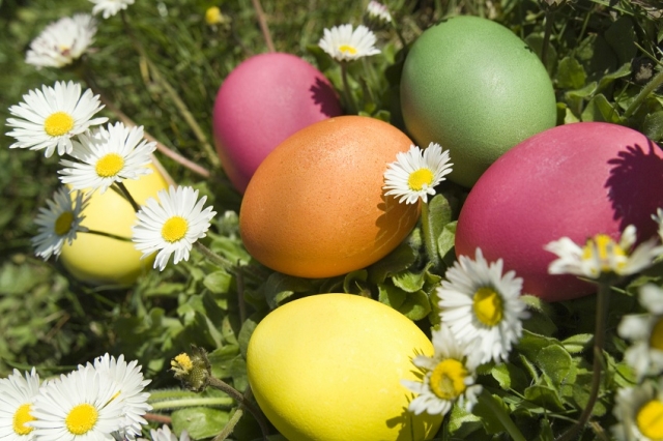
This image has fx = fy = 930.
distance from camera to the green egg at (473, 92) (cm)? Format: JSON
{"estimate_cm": 26.8}

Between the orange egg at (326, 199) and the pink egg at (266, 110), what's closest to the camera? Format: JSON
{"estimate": "orange egg"}

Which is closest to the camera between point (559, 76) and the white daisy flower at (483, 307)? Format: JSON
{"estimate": "white daisy flower at (483, 307)"}

